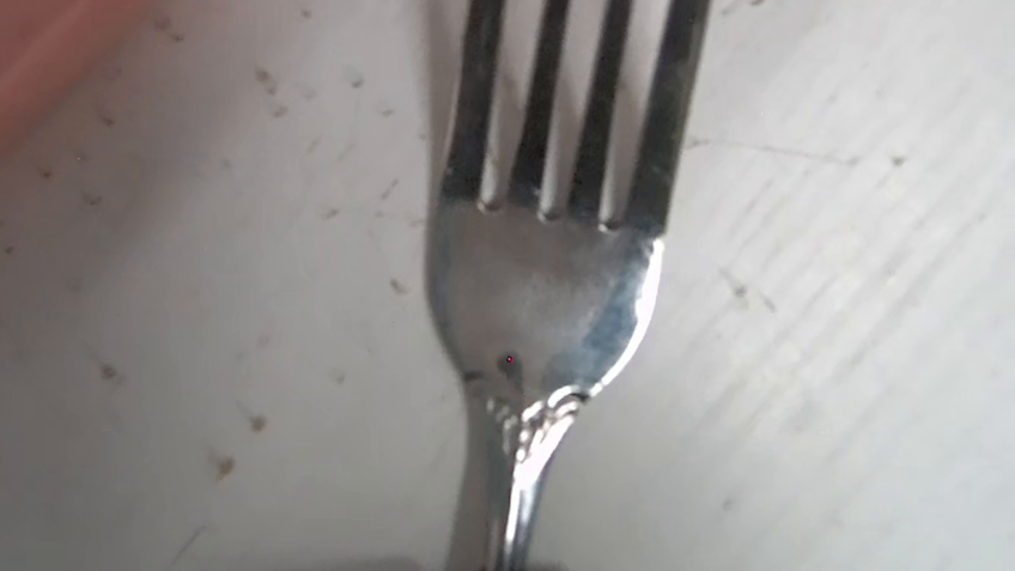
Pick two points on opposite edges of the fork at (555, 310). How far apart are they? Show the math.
True span ~ 2.5 cm
Opposite edges: (428, 289), (646, 326)
Span in the image = sqrt((646 - 428)**2 + (326 - 289)**2) = 221 px
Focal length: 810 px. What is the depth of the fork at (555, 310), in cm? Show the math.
Depth = focal length * true span / span in the image = 810 * 2.5 / 221 = 9.2 cm
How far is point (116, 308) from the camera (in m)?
0.095
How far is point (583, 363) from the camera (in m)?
0.091
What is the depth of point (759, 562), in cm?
9.6
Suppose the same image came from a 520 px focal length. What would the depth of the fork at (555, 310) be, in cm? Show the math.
Depth = focal length * true span / span in the image = 520 * 2.5 / 221 = 5.9 cm
